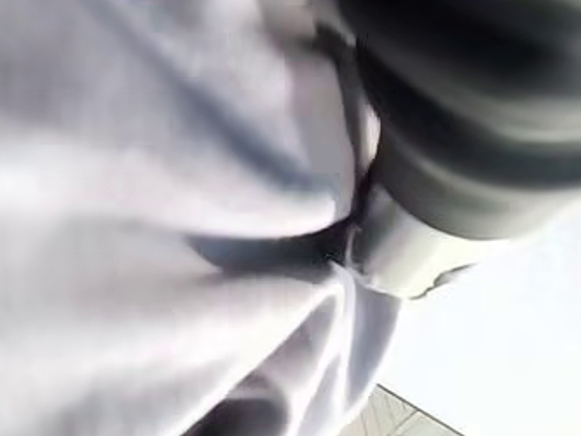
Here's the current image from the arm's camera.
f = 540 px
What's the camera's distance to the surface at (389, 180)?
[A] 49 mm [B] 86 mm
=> [B] 86 mm
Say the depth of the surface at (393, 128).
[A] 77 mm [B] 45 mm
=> [A] 77 mm
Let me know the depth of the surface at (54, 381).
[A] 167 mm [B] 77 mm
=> [B] 77 mm
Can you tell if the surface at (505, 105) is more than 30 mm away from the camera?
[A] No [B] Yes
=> [B] Yes
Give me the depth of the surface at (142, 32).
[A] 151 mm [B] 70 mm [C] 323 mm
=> [B] 70 mm
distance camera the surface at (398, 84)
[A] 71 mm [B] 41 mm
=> [A] 71 mm
